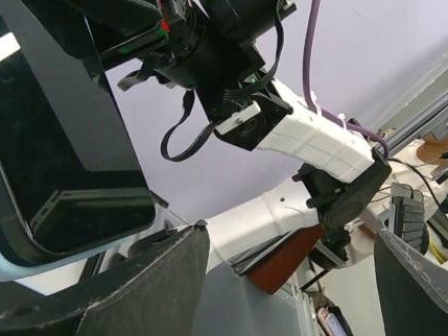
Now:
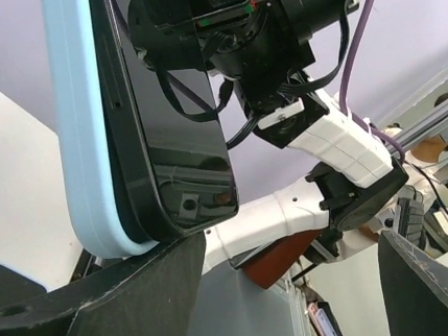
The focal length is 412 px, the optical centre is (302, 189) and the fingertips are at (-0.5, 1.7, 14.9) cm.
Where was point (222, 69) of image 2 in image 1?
[178, 81]
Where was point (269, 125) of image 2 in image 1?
[229, 130]
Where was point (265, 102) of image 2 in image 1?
[220, 109]
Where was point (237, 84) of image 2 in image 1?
[196, 93]
